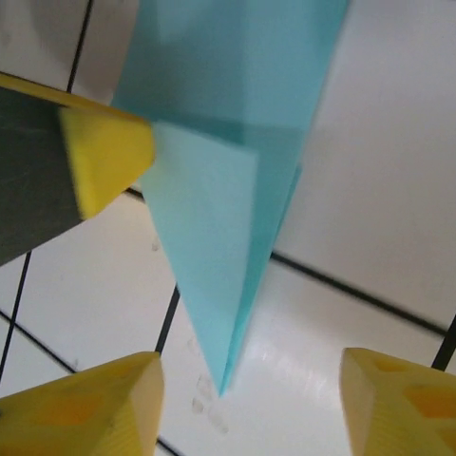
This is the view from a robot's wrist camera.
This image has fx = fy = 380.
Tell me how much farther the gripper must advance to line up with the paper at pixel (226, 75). 0.095 m
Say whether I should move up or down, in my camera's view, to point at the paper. up
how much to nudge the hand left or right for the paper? left: 0.009 m
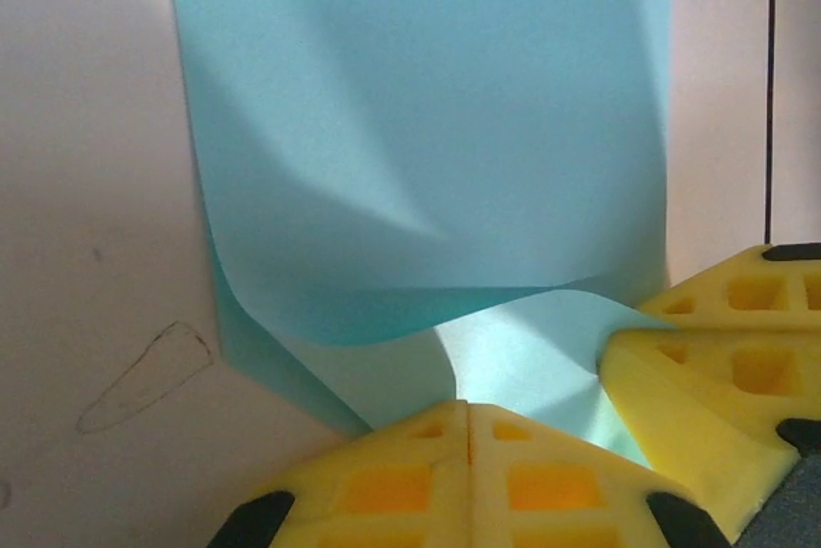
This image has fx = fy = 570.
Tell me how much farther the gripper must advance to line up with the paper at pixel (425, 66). 0.020 m
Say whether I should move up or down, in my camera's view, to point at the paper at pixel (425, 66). up
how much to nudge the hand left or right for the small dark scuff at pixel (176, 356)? left: 0.035 m
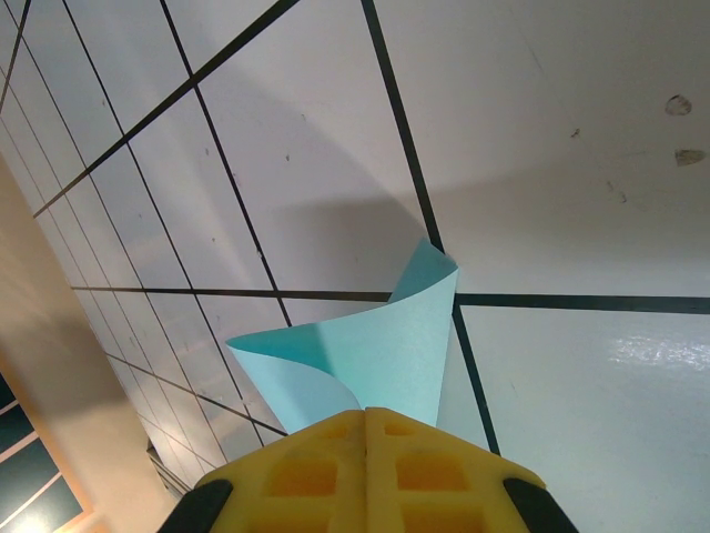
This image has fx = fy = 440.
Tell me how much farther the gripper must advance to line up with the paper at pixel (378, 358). 0.032 m
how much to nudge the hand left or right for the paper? right: 0.005 m
